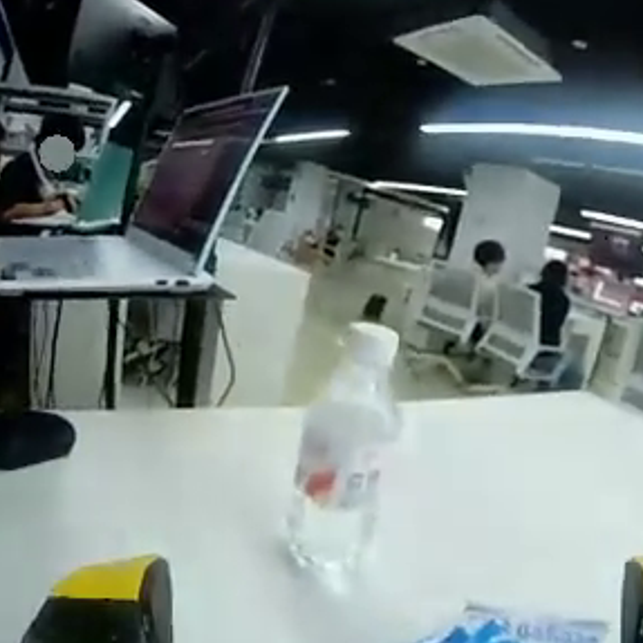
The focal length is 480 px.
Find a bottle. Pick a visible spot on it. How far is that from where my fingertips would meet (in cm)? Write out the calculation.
Where the fingertips would meet: pixel (432, 549), depth ≈ 12.8 cm
Bottle: pixel (352, 424), depth ≈ 28.1 cm
Forward = object depth - fingertip depth = 28.1 - 12.8 = 15.3 cm
Right of the fingertips ≈ -3.5 cm
Down from the fingertips ≈ -1.4 cm
Distance = √(forward² + right² + down²) = √(15.3² + (-3.5)² + (-1.4)²) = 15.8 cm
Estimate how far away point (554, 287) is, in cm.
306.2
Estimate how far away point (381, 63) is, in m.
3.900
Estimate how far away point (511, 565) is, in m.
0.371
